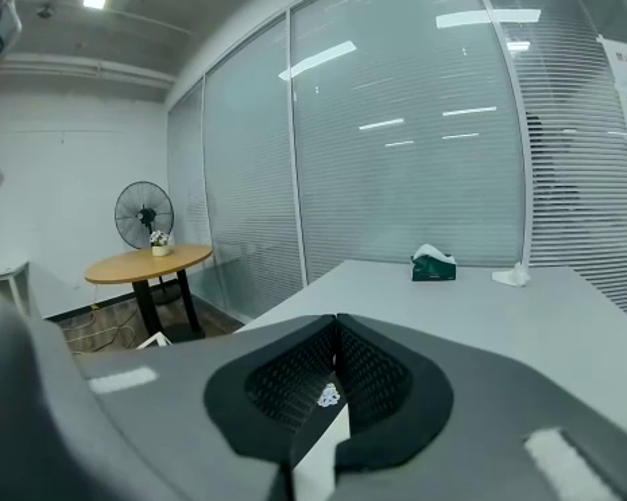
Q: Next, the distance between point (228,49) and point (463,325). In inches, please.
A: 86.2 in
Q: Is point (275,76) more distant from the camera than 20 in?
A: yes
Q: Which sits closer to the camera, point (389,37) or point (228,49), in this frame?
A: point (389,37)
Q: Along the camera's depth axis, how much farther is point (264,140) than point (367,35) (inches)?
A: 20.2 in
Q: Which is closest to the camera between point (295,69) and point (463,325)?
A: point (463,325)
